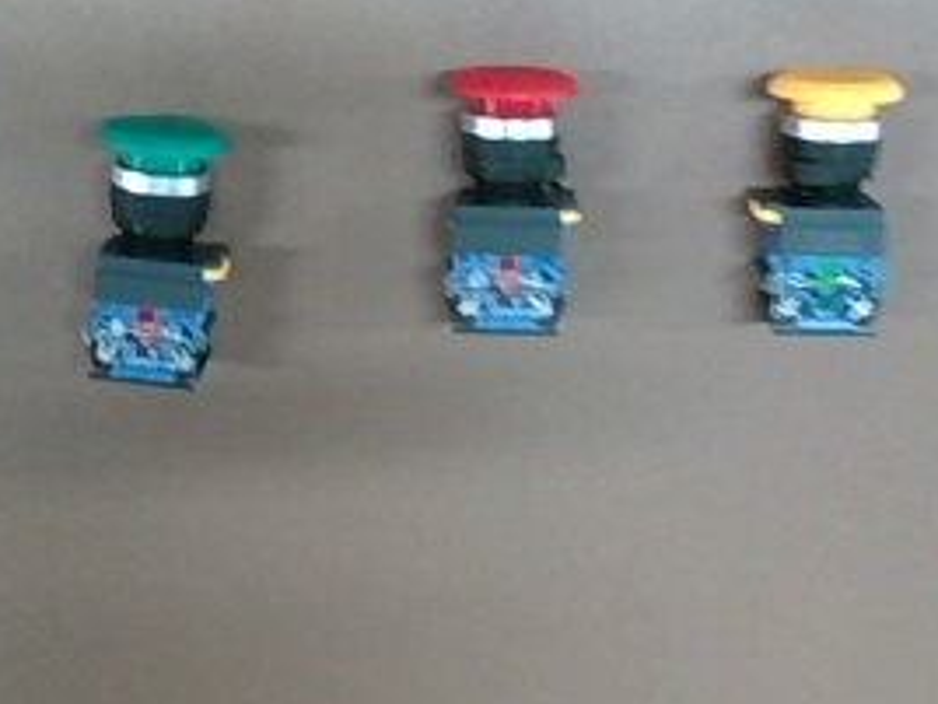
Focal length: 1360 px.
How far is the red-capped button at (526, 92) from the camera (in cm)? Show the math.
Actual size ≈ 3.6 cm
Opposite edges: (453, 92), (575, 92)
Apparent size = 575 - 453 = 122 px
Distance from the camera = focal length * actual size / apparent size = 1360 * 3.6 / 122 = 40.1 cm
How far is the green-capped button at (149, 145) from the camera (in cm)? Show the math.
Actual size ≈ 3.5 cm
Opposite edges: (103, 145), (229, 145)
Apparent size = 229 - 103 = 126 px
Distance from the camera = focal length * actual size / apparent size = 1360 * 3.5 / 126 = 37.8 cm
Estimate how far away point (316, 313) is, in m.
0.437
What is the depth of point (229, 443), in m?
0.449
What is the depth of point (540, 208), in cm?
40.3
